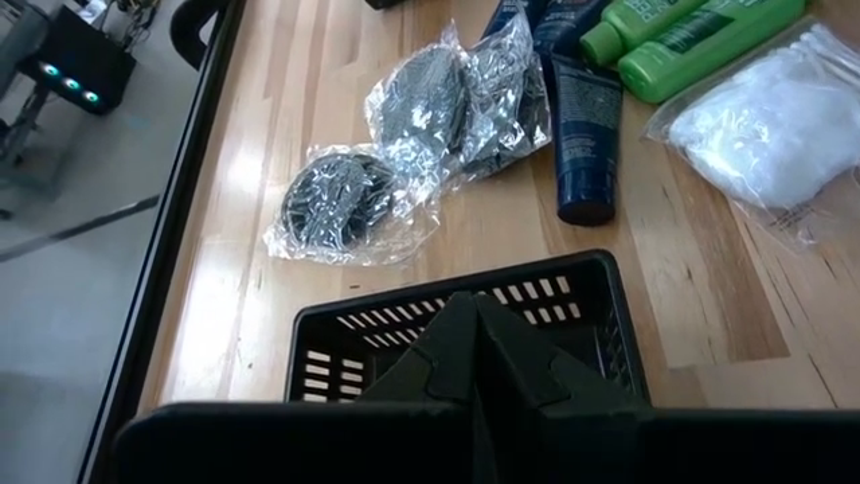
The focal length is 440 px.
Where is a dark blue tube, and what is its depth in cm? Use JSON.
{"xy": [586, 113], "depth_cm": 22.8}
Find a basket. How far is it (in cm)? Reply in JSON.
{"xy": [356, 334], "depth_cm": 23.5}
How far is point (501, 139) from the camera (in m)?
0.244
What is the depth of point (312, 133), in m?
0.375
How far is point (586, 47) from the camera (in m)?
0.255
